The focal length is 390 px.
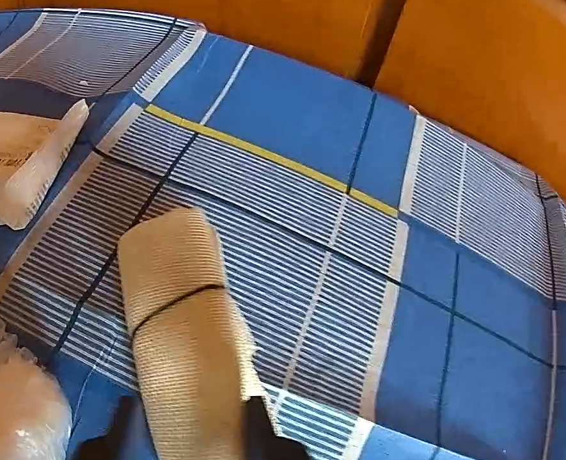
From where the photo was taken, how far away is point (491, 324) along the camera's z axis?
20.7 cm

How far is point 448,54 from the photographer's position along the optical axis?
0.289 meters

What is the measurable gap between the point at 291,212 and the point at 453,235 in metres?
0.109

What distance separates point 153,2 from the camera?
1.049ft

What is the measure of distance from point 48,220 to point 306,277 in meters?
0.129

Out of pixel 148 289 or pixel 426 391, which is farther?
pixel 426 391

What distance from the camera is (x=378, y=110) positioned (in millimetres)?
270

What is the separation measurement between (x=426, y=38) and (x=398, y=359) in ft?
0.832

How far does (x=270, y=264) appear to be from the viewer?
0.188 m

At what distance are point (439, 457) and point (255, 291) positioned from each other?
0.388 feet

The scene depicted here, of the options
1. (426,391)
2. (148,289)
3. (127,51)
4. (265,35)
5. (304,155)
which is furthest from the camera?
(265,35)

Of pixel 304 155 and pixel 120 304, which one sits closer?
pixel 120 304

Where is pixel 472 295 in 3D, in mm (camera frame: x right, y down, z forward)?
(115, 33, 215)

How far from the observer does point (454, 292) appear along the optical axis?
0.695ft

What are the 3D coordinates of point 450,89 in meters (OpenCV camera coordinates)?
(0.152, -0.127, 0.311)

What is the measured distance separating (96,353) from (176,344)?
4.0cm

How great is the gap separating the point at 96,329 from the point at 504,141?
36.2 centimetres

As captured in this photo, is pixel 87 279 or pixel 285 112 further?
pixel 285 112

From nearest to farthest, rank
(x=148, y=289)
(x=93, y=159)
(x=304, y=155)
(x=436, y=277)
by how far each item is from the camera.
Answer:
(x=148, y=289) < (x=93, y=159) < (x=436, y=277) < (x=304, y=155)

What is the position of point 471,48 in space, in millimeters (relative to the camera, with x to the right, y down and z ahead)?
(162, -153, 277)

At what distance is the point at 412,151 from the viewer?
0.860 ft

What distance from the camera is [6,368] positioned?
102 mm

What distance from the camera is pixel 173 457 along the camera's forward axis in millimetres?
114
